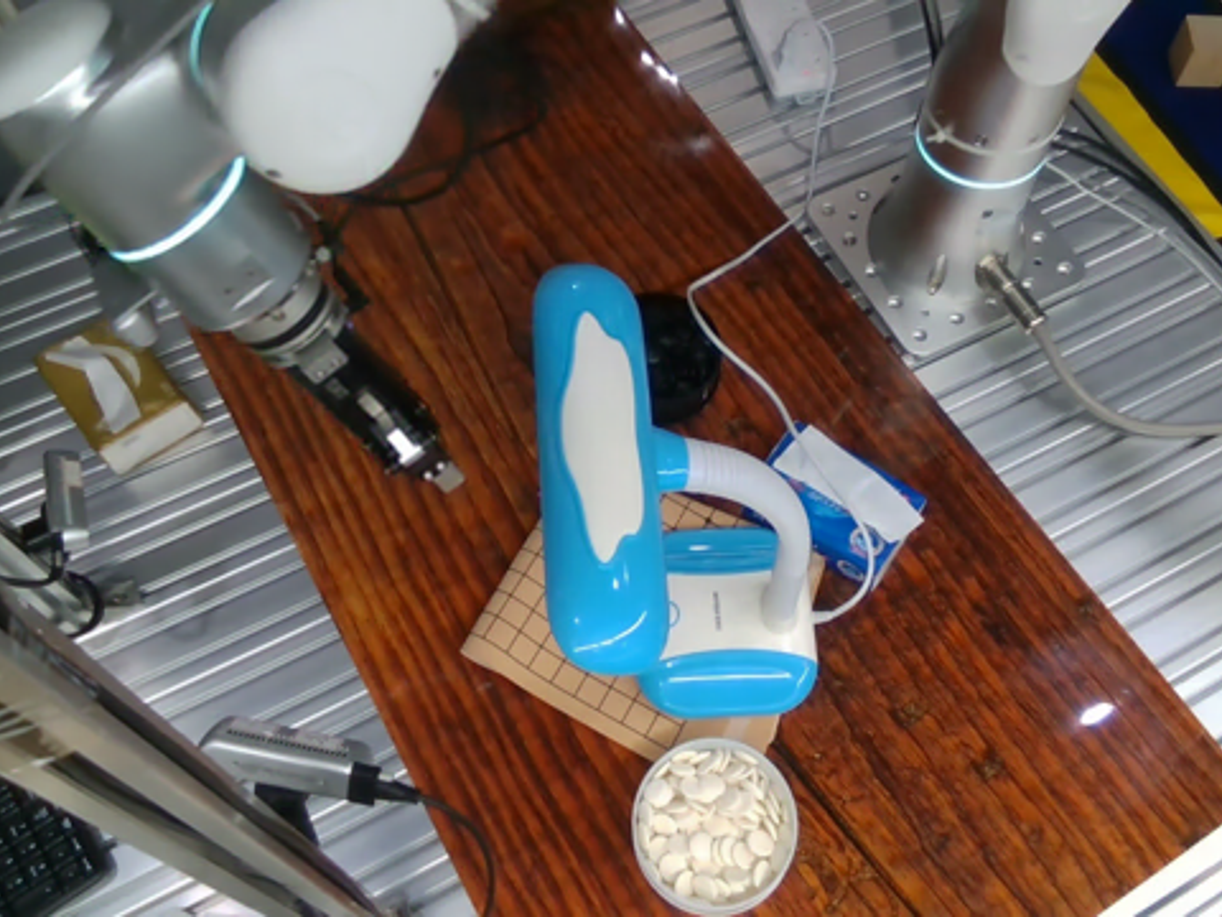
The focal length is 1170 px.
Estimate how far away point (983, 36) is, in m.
0.952
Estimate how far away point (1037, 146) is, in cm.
103.7
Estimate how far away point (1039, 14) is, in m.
0.886
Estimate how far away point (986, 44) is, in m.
0.954
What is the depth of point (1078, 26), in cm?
91.2
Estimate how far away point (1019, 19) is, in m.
0.896
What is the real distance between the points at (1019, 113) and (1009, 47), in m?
0.074
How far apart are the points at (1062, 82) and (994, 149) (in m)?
0.081
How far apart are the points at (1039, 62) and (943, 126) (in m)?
0.121
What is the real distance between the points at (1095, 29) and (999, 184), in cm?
17.4
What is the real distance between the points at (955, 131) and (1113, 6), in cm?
16.8
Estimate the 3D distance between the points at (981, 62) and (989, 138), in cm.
7.5
